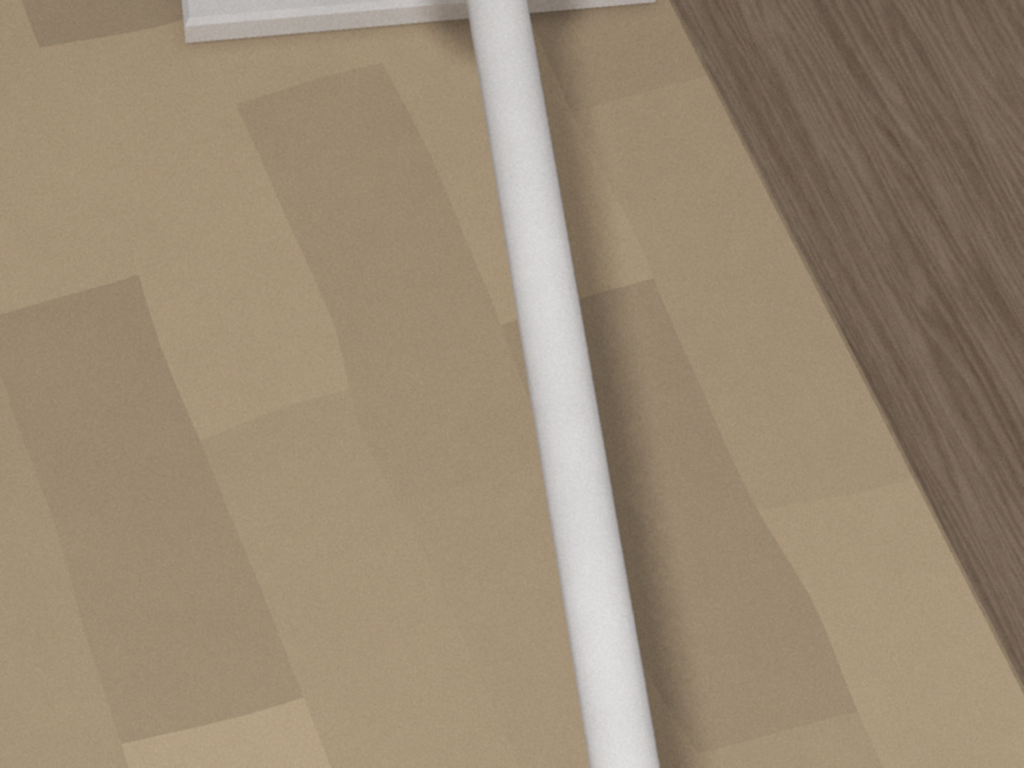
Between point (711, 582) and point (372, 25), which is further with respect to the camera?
point (372, 25)

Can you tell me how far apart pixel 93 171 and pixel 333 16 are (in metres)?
0.10

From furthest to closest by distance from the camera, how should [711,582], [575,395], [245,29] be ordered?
[245,29] → [711,582] → [575,395]

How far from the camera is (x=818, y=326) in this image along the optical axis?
53.88 inches

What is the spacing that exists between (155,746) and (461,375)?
0.17 m

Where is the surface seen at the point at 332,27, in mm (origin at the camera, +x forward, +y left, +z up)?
(1445, 61, 120)

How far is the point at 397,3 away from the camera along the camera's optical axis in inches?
56.74

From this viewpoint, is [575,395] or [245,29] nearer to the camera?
[575,395]

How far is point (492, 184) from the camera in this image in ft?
4.61

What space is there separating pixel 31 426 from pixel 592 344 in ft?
0.59

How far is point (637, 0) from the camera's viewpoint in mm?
1453

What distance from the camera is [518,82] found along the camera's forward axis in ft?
3.65

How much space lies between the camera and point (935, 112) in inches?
91.25

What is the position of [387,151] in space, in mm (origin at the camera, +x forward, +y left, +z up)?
(1414, 41, 77)

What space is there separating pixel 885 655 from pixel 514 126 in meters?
0.26

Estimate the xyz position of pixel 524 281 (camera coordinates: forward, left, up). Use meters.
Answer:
(1.073, -0.003, 0.026)

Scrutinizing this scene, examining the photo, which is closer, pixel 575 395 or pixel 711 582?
pixel 575 395

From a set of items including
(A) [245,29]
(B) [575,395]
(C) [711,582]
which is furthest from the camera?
(A) [245,29]

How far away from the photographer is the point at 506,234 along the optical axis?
1.09 metres

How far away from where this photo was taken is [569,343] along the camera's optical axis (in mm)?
1059

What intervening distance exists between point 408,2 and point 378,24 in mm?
13

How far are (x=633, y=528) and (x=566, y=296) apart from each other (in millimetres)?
258

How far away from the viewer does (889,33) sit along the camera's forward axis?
235.4 cm
